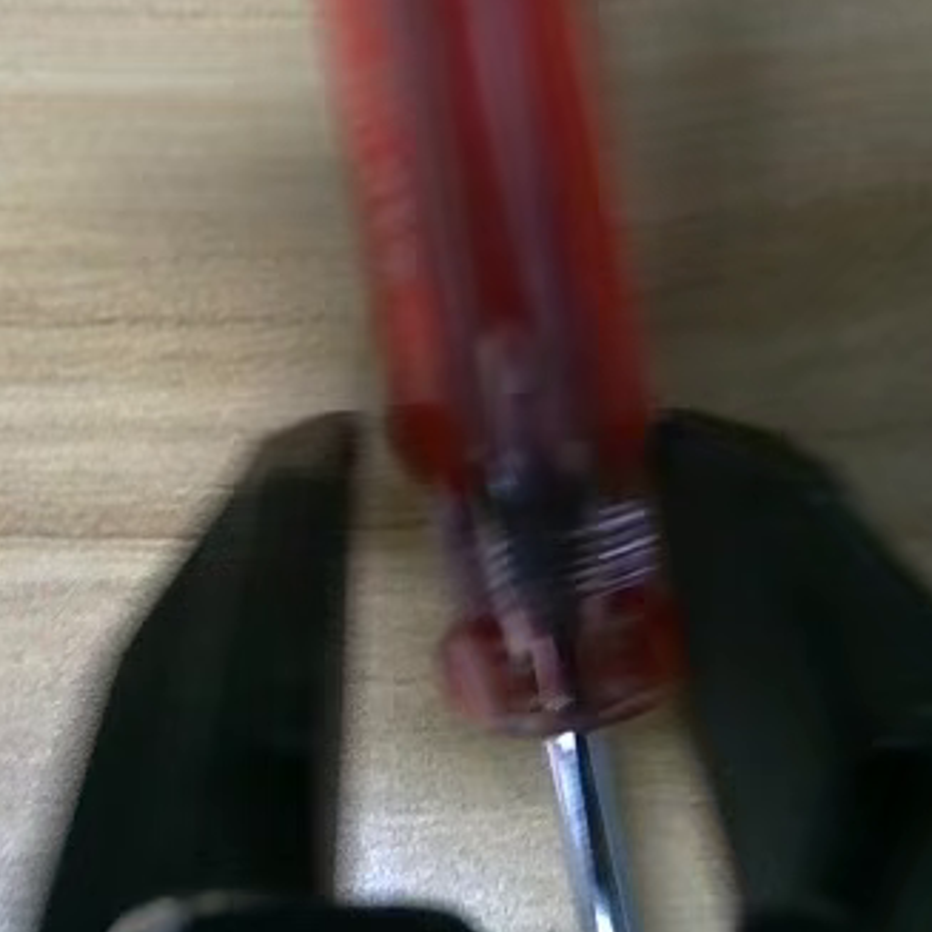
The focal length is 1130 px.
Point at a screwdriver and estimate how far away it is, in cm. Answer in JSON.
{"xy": [457, 61], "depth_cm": 10.1}
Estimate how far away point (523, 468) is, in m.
0.10
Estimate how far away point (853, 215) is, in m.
0.11
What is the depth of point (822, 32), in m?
0.11
